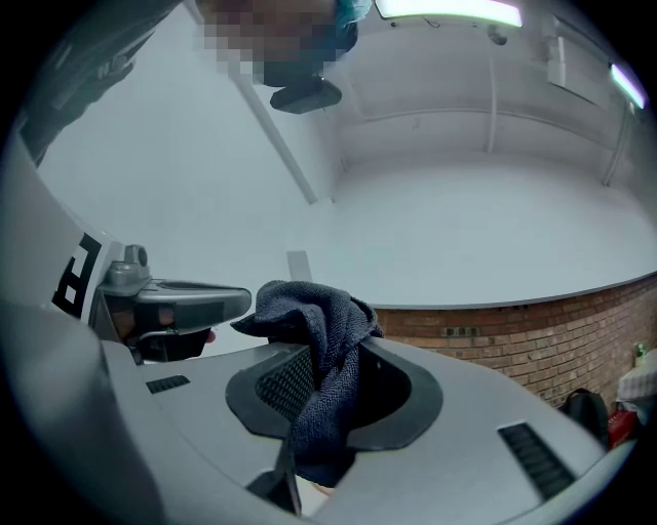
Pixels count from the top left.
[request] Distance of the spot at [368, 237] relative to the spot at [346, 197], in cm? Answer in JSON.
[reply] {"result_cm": 53}
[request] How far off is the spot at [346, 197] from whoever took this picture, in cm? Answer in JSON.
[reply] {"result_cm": 131}
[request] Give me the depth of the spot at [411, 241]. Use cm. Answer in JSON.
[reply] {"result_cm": 85}
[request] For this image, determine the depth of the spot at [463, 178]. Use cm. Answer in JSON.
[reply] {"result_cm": 92}
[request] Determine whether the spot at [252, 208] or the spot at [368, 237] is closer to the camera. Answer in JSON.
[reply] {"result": "spot at [252, 208]"}
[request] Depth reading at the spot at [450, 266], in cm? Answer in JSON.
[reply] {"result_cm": 68}
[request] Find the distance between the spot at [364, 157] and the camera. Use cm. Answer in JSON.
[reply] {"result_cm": 150}
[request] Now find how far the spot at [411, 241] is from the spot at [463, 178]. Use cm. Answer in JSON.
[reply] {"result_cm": 79}
